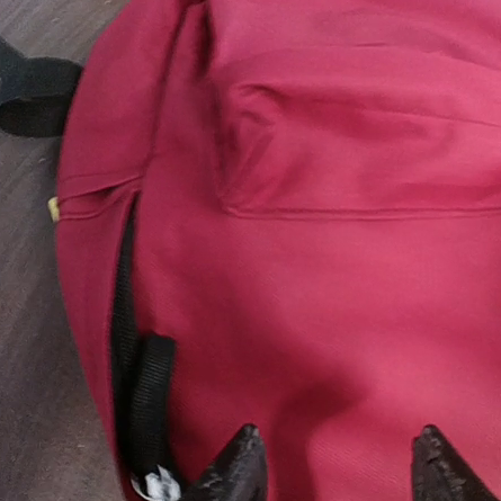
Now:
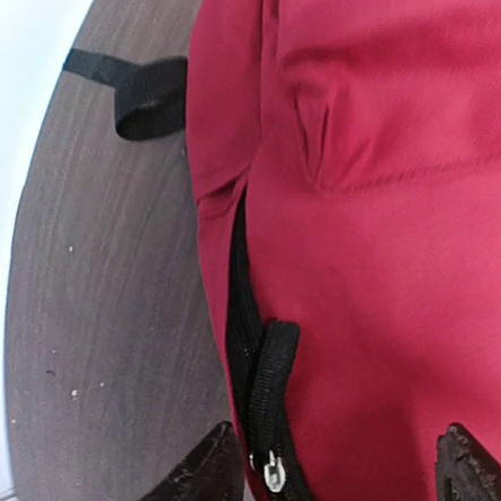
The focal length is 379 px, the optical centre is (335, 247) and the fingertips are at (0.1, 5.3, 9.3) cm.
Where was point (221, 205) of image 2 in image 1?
[91, 209]
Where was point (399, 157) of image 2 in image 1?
[299, 194]
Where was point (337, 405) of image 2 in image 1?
[212, 416]
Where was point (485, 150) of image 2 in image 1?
[365, 204]
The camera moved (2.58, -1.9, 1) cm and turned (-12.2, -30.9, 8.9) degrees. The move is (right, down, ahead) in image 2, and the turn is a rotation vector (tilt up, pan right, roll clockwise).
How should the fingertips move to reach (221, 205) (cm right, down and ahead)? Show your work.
Match in image 1: (91, 209)
Lens distortion: too large to triangulate
Depth: about 17.4 cm
Right of the camera: about -5.4 cm
Down from the camera: about -2.0 cm
From the fingertips = (right, down, depth) - fingertips = (-5.4, -2.0, 17.4) - (0.1, 5.3, 9.3) = (-5.5, -7.3, 8.1) cm
If I closed now, would that point be between the fingertips? no
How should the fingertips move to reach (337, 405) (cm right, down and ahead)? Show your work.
Match in image 1: (212, 416)
Lens distortion: too large to triangulate
Depth: about 12.5 cm
Right of the camera: about 0.1 cm
Down from the camera: about 5.5 cm
From the fingertips = (right, down, depth) - fingertips = (0.1, 5.5, 12.5) - (0.1, 5.3, 9.3) = (0.0, 0.2, 3.2) cm
If I closed now, would that point be between the fingertips? no
